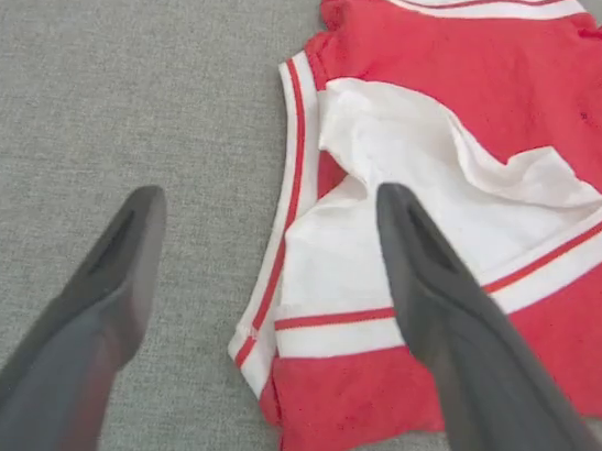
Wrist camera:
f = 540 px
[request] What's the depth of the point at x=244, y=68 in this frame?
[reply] around 10.6 in
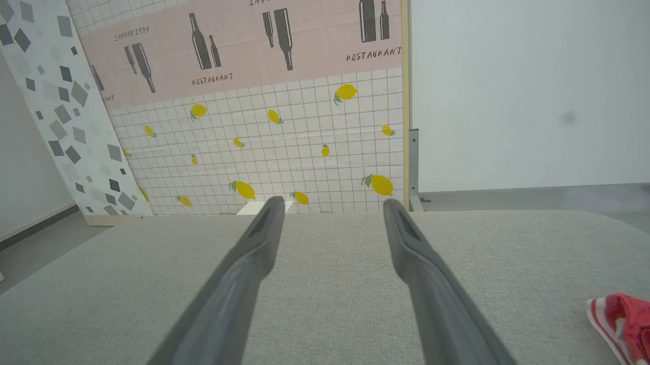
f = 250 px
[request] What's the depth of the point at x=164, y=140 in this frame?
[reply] around 43.3 in
